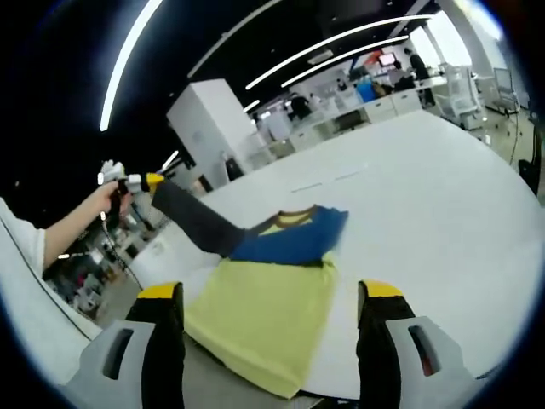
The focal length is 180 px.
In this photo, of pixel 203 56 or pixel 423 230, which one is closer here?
pixel 423 230

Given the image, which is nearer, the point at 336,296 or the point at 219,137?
the point at 336,296

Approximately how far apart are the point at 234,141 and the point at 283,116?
1025mm

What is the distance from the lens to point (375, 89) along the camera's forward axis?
1679 mm

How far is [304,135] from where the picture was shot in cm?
242.8

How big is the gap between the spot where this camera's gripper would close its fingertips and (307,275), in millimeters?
201

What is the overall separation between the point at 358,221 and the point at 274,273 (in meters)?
0.21

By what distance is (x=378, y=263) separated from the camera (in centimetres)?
23.9

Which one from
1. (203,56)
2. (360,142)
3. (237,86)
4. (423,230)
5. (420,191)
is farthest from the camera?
(237,86)

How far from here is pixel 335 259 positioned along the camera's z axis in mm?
304

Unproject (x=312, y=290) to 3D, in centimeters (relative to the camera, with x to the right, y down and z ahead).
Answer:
(7.3, 14.1, 27.0)

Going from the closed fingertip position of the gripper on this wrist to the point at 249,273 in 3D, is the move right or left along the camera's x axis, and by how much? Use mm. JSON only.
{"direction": "left", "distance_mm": 58}

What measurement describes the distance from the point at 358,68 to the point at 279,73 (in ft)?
8.82

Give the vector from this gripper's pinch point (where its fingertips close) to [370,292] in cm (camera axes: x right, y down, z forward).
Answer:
(4.7, -0.5, -4.5)

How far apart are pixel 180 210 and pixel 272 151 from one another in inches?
122.48

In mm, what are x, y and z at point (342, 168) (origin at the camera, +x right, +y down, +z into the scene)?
(267, -132, 610)

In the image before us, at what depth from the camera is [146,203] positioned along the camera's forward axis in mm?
5321

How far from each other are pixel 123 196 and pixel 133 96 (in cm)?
323.5

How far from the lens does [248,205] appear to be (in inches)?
32.33

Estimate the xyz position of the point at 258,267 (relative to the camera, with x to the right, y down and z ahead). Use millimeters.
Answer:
(-25, 145, 404)

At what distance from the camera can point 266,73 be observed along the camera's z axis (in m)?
4.19

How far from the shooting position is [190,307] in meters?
0.39

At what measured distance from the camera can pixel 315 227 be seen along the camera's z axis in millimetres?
415

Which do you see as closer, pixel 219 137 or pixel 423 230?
pixel 423 230

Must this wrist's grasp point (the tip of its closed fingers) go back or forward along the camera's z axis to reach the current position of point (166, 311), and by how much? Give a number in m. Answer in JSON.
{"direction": "back", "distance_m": 0.059}

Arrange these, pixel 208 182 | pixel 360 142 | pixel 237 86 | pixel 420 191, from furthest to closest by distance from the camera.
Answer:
pixel 237 86 → pixel 208 182 → pixel 360 142 → pixel 420 191

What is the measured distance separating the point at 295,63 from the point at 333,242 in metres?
6.46
